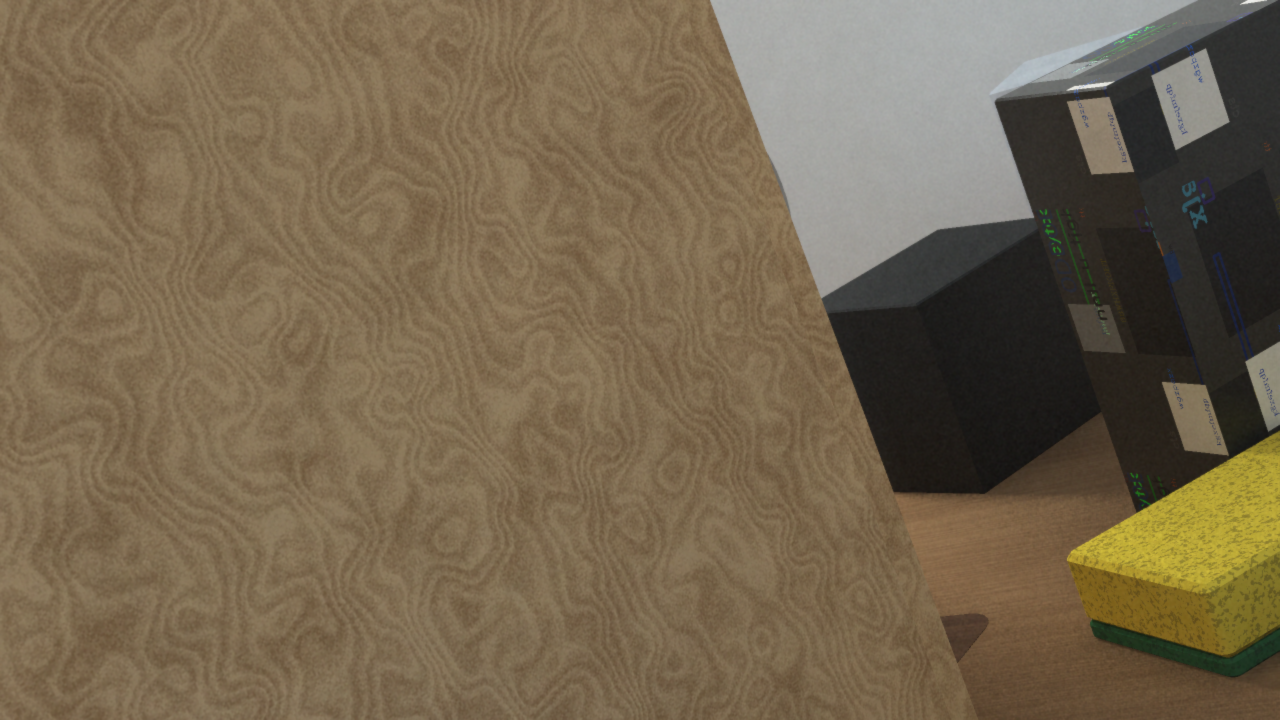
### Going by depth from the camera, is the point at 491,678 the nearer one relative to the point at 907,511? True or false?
true

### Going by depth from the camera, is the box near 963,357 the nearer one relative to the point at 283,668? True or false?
false

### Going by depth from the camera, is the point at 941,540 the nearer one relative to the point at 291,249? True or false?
false

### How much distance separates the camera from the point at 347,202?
about 46.3 cm

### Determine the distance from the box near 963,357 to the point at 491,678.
about 39.8 cm

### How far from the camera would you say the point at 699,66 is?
about 52.7 cm

